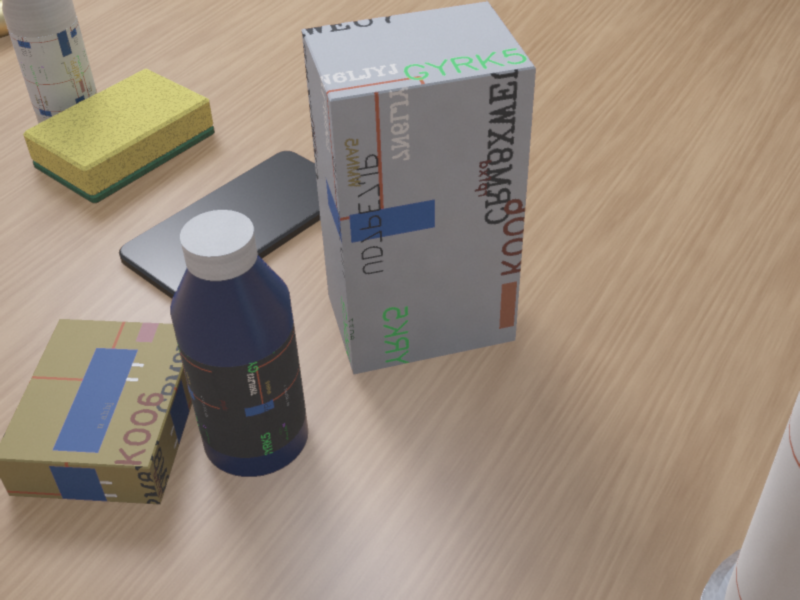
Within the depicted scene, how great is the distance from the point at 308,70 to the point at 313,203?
16.7 cm

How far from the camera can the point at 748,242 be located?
59.5 cm

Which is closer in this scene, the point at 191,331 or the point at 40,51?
the point at 191,331

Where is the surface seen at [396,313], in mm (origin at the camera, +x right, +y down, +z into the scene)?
(-2, 7, 502)

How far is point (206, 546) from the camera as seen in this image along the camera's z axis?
45.0 cm

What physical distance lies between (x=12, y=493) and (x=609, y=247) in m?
0.354

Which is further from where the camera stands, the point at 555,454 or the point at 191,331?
the point at 555,454

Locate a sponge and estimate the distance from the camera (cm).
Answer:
(119, 134), 64.6 cm

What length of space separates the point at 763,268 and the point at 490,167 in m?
0.213

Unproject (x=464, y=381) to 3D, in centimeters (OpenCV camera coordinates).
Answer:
(3.4, 4.2, 52.0)

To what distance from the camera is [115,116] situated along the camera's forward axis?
662 mm

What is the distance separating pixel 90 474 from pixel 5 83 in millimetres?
415

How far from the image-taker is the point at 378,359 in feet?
1.710

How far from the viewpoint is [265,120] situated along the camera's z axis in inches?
27.80

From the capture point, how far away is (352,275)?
47.8 cm

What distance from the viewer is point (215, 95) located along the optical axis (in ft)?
2.403

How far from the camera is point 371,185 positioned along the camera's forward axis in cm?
44.5

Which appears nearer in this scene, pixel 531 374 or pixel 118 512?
pixel 118 512
